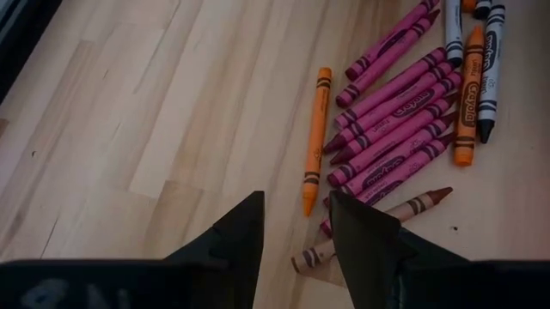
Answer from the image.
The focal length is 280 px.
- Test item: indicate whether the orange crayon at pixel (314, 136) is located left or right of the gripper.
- Right
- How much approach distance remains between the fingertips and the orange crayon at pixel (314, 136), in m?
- About 0.06 m
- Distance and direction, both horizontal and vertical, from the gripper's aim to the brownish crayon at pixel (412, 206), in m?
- Right: 0.06 m, then down: 0.02 m
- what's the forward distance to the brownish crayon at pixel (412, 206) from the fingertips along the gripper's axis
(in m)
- About 0.03 m
